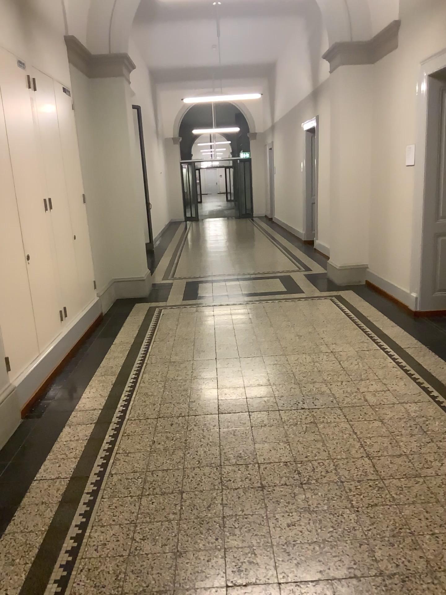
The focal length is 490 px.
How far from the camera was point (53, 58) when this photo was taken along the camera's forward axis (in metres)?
4.65

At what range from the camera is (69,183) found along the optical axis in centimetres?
493

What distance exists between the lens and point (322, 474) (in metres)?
2.51

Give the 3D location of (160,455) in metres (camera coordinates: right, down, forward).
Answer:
(-0.35, 0.93, 2.78)

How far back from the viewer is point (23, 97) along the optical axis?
3646mm

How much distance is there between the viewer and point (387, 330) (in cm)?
462

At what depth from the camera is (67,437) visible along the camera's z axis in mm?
3010

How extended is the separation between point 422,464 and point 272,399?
110 centimetres

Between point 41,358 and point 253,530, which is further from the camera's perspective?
point 41,358

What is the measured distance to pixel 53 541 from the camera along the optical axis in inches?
84.9

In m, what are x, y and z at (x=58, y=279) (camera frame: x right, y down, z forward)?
(-1.47, -0.11, 4.41)

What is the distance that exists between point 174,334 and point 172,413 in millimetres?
1553

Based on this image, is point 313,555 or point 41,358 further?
point 41,358

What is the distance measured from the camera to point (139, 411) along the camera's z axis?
10.8ft

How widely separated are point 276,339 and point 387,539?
256cm

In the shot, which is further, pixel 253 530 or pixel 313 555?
pixel 253 530

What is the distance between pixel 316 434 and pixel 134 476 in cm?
106

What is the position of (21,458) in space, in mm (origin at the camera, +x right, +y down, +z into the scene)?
(-1156, 959, 2838)

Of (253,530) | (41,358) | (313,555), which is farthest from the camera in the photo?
(41,358)

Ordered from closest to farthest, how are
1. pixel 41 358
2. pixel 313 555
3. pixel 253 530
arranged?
1. pixel 313 555
2. pixel 253 530
3. pixel 41 358

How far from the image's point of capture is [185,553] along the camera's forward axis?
2.04 meters

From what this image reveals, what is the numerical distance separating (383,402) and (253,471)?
3.75 feet

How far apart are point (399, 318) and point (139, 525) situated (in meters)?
3.56
